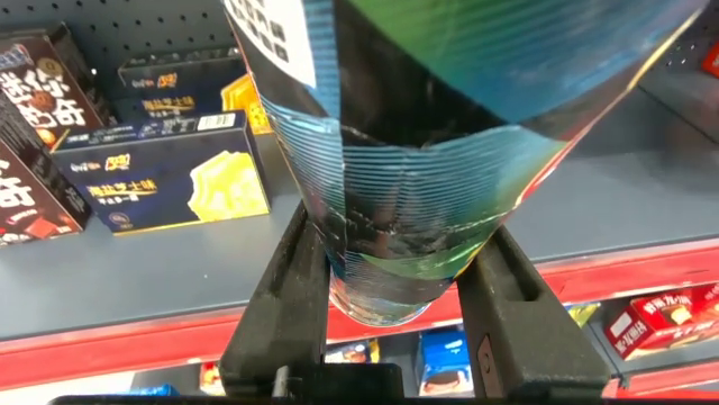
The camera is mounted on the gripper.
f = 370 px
Sanity check: how long is the dark box near (165, 173) really? No need to be exact. About 0.16 metres.
What depth does the camera see the dark box near (165, 173) at? No need to be exact. Around 0.32 metres.
